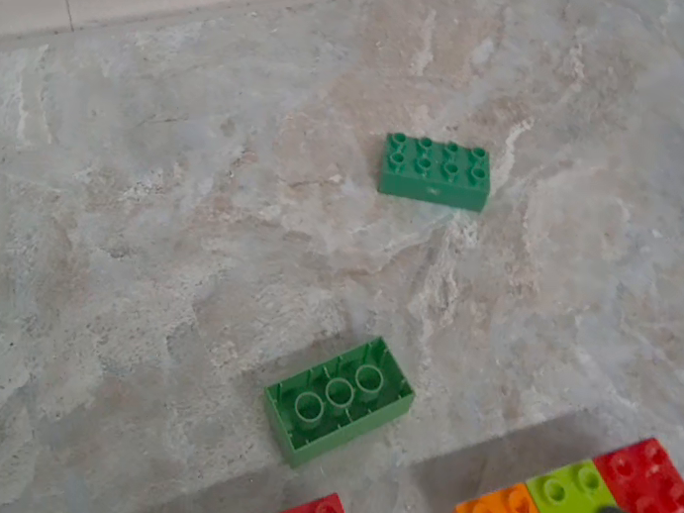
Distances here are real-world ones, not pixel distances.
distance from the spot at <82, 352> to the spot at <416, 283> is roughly 17.9 cm
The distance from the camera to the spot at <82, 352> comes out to 33.1 cm.
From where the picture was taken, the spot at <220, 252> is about 37.3 cm away.
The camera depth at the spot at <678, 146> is 46.0 cm.
